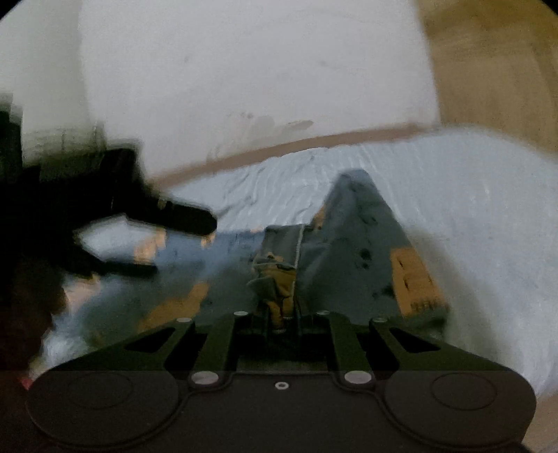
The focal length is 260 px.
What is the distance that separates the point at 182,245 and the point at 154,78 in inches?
66.28

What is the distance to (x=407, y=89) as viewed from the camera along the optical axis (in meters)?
1.150

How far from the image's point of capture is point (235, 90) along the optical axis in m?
1.343

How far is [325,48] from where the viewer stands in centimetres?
113.4

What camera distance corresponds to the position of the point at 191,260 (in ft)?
0.871

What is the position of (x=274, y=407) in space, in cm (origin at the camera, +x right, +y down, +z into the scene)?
(-0.2, 3.5, 4.6)

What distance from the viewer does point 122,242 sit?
0.446 meters

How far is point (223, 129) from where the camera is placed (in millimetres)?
1481

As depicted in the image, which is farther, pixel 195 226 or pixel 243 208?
pixel 243 208

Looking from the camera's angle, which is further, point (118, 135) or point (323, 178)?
point (118, 135)

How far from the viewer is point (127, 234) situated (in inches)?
19.22

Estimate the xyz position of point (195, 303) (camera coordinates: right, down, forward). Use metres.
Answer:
(-0.065, 0.048, 0.184)

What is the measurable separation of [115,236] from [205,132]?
1219 mm

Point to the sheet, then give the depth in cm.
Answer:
(453,194), 27.1 cm

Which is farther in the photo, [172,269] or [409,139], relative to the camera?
[409,139]

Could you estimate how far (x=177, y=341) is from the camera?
7.0 centimetres

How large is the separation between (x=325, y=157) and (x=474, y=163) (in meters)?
0.307

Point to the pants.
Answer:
(348, 244)

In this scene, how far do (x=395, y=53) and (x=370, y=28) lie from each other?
7.87 inches
